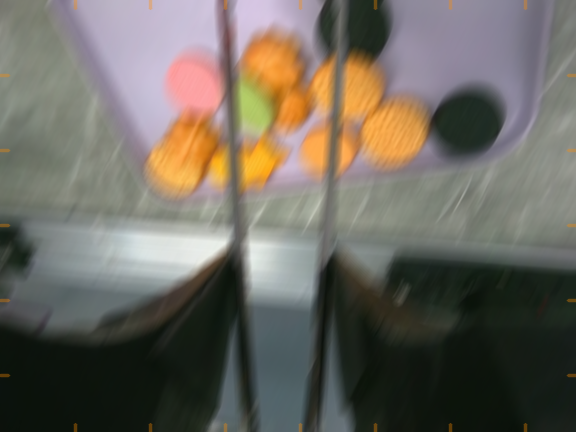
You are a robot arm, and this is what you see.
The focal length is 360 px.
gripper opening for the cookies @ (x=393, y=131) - 48 mm
